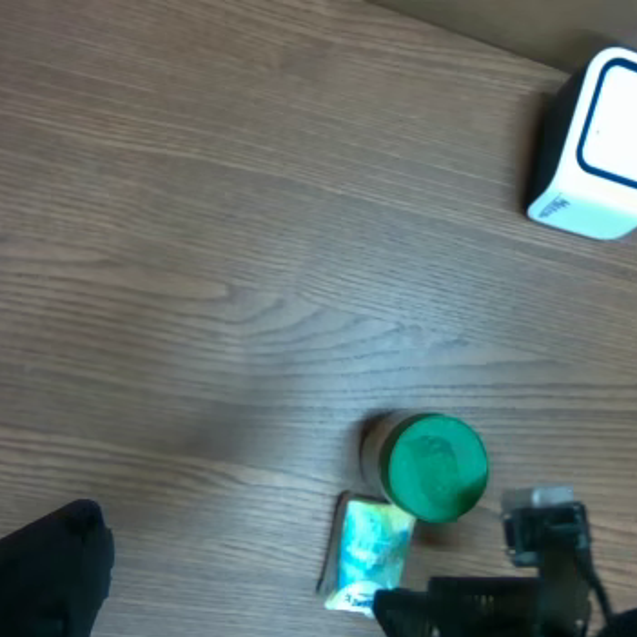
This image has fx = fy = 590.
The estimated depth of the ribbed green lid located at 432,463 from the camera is 14.5in.
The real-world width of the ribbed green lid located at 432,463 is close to 2.7in.
